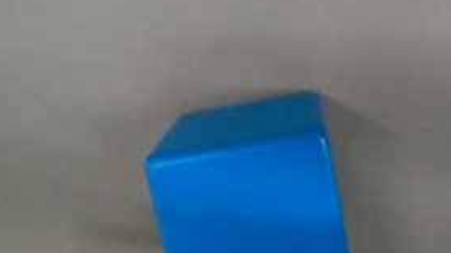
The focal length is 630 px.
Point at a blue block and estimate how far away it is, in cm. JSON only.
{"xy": [240, 176], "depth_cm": 16.3}
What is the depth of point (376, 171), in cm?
20.5
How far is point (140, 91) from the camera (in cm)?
20.4
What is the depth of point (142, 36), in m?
0.20
